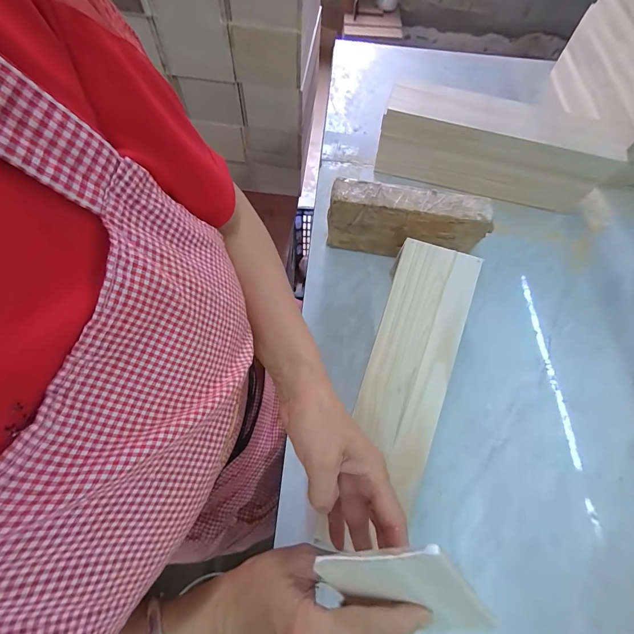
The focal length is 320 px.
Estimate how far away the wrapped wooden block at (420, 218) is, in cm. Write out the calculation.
Opposite edges: (327, 212), (490, 232)
True size ≈ 23.1 cm
Size in pixels = √((490 − 327)² + (232 − 212)²) = 164 px
Distance from the camera = focal length × true size ÷ size in pixels = 320 × 23.1 ÷ 164 = 45.1 cm
